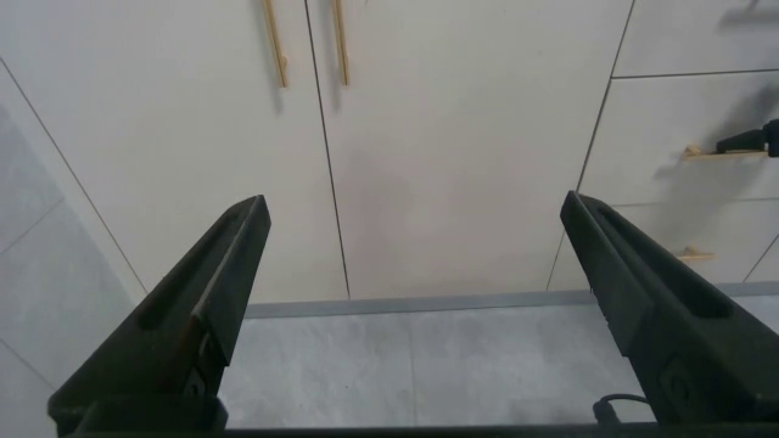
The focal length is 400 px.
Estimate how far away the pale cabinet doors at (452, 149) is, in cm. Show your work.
Physical size: about 40.2 cm
Edges: (331, 149), (586, 149)
Size in pixels = 586 - 331 = 255 px
Depth = focal length * physical size / size in pixels = 400 * 40.2 / 255 = 63.1 cm
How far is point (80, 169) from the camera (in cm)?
62.5
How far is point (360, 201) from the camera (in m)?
0.678
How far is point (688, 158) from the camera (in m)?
0.629
